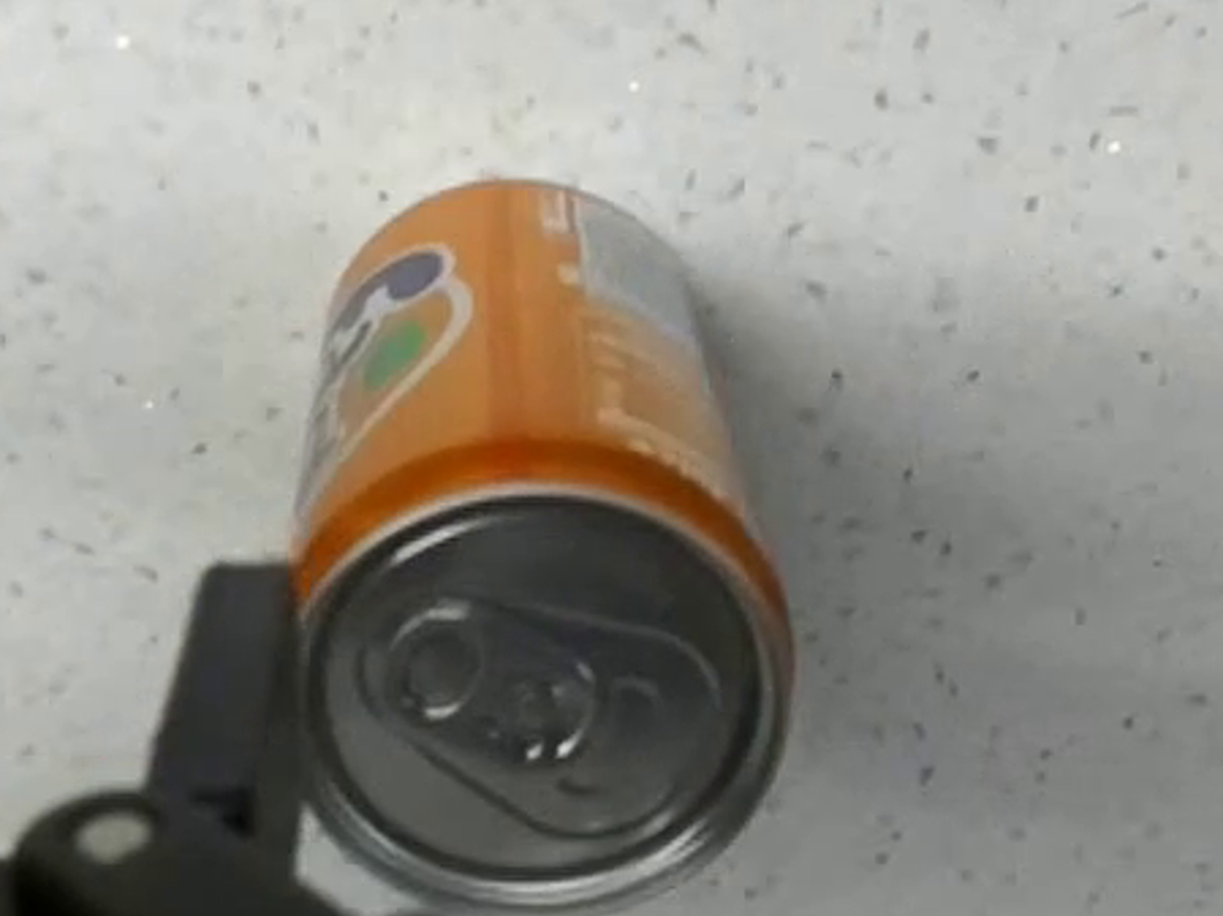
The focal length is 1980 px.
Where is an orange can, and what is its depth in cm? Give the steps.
Pixel: (531, 547)
Edges: (298, 560), (756, 530)
Size in the image = √((756 - 298)² + (560 - 530)²) = 459 px
Actual size ≈ 4.8 cm
Depth = focal length × actual size / size in the image = 1980 × 4.8 / 459 = 20.7 cm
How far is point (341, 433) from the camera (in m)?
0.229
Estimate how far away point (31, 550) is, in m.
0.318
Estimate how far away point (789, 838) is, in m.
0.341
